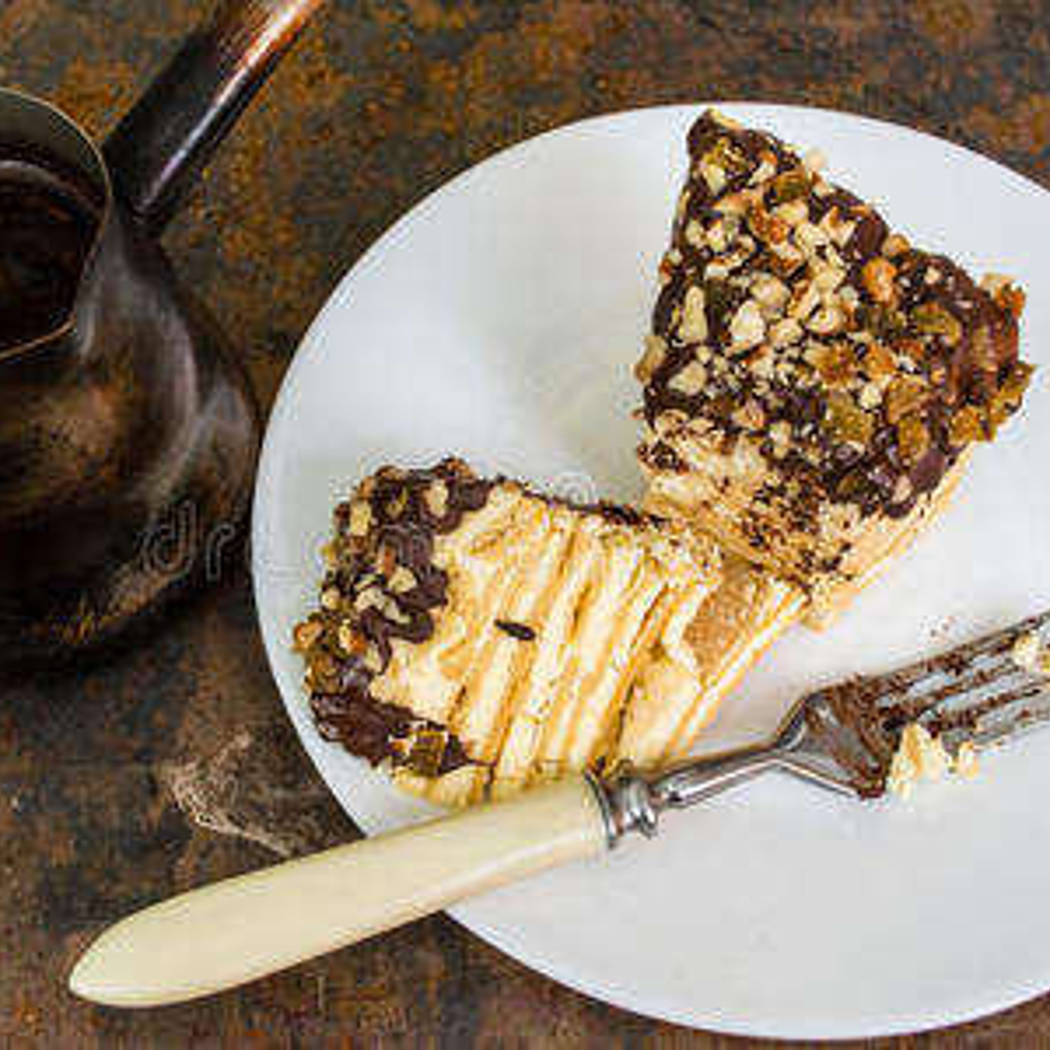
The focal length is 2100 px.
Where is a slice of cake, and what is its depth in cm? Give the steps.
Location: (813, 369)
Edges: (750, 131), (866, 582)
Span in the image = sqrt((866 - 750)^2 + (582 - 131)^2) = 466 px
Physical span: about 8.1 cm
Depth = focal length * physical span / span in the image = 2100 * 8.1 / 466 = 36.5 cm
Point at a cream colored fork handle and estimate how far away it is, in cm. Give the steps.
Location: (334, 897)
Edges: (68, 981), (600, 813)
Span in the image = sqrt((600 - 68)^2 + (981 - 813)^2) = 558 px
Physical span: about 9.1 cm
Depth = focal length * physical span / span in the image = 2100 * 9.1 / 558 = 34.2 cm
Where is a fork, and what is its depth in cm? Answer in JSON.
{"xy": [554, 824], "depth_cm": 34.8}
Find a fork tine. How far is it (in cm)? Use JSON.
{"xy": [967, 649], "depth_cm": 38.1}
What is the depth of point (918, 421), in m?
0.355
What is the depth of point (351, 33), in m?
0.467
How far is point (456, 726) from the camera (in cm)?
36.7
